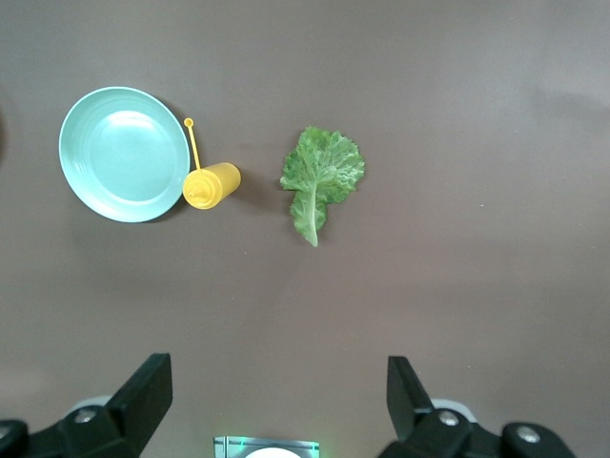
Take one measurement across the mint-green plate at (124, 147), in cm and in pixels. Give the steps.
Real size ≈ 19.9 cm
Edge pixels: (124, 87), (124, 221)
Size in pixels = 221 − 87 = 134 px
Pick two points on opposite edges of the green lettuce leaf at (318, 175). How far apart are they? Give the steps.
Real size ≈ 13.9 cm
Edge pixels: (292, 215), (344, 137)
Size in pixels = √((344 − 292)² + (215 − 137)²) = 94 px
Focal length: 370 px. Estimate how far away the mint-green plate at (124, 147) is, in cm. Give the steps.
Depth = focal length × real size ÷ size in pixels = 370 × 19.9 ÷ 134 = 54.9 cm
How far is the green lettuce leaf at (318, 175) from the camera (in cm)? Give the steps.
Depth = focal length × real size ÷ size in pixels = 370 × 13.9 ÷ 94 = 54.7 cm
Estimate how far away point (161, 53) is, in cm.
53.5
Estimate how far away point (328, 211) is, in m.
0.582
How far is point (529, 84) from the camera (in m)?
0.527
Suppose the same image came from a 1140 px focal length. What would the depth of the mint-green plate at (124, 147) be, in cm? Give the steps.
Depth = focal length × real size ÷ size in pixels = 1140 × 19.9 ÷ 134 = 169.3 cm
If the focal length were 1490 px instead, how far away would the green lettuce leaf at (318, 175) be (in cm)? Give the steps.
Depth = focal length × real size ÷ size in pixels = 1490 × 13.9 ÷ 94 = 220.3 cm
